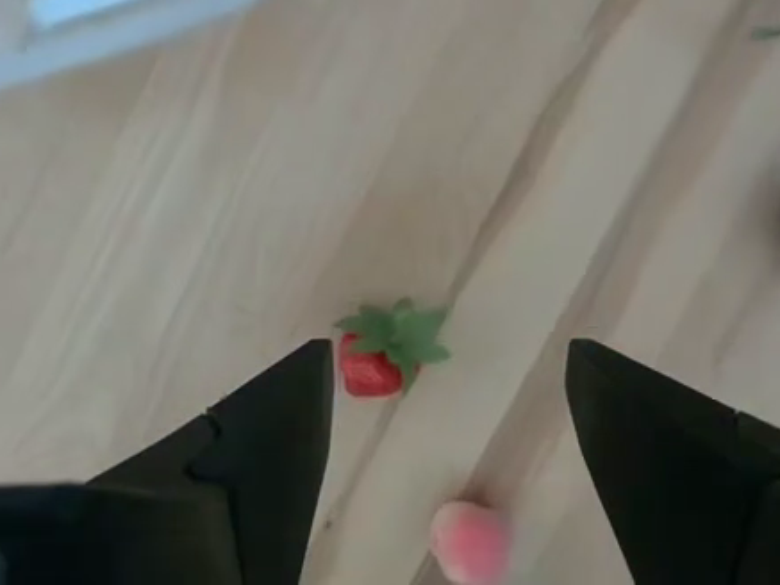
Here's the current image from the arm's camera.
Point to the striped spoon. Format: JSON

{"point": null}

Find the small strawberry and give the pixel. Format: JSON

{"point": [372, 368]}

